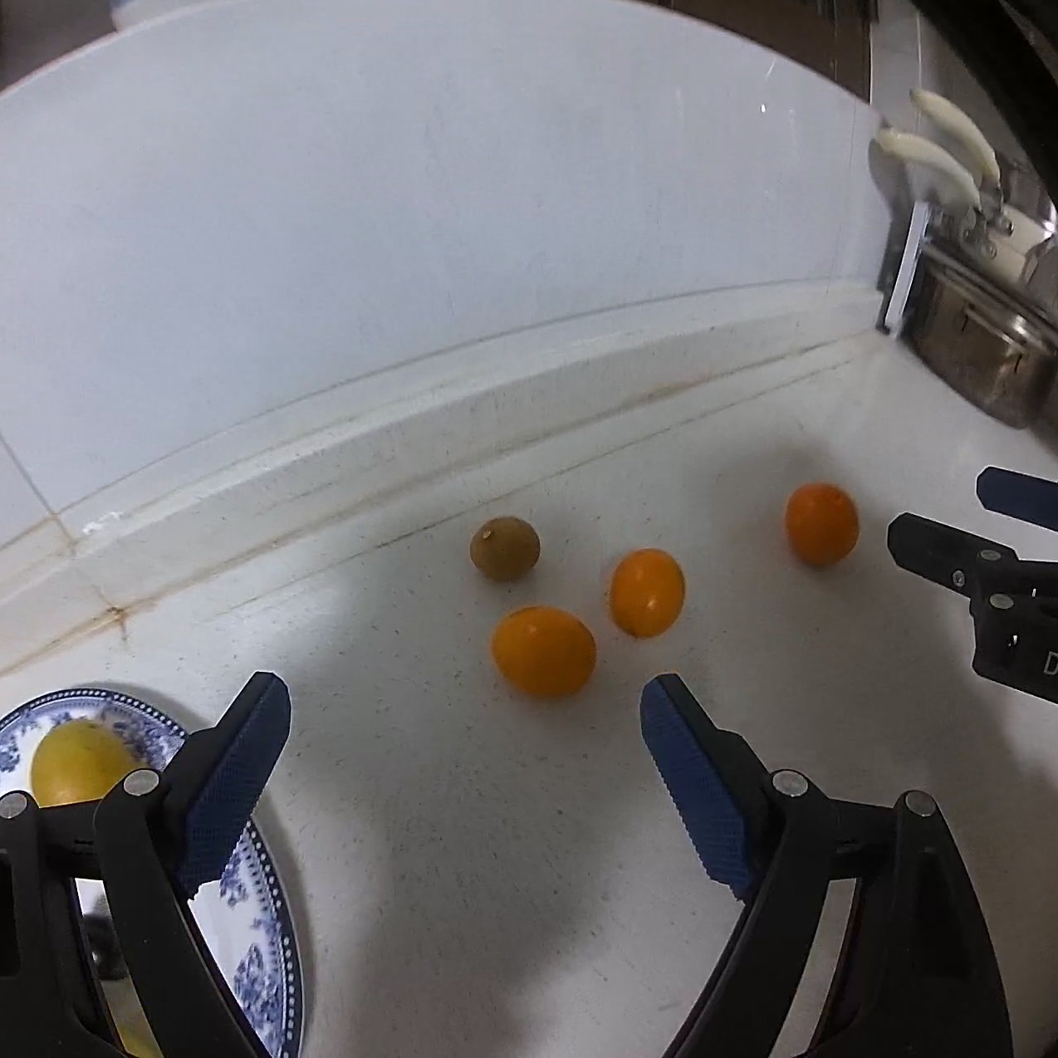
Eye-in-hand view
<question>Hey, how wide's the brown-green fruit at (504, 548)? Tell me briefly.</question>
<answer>1.1 inches, roughly.</answer>
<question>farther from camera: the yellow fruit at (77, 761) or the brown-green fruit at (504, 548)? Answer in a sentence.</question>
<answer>The brown-green fruit sits farther back.</answer>
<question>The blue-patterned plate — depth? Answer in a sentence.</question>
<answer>That's 4.6 inches.</answer>
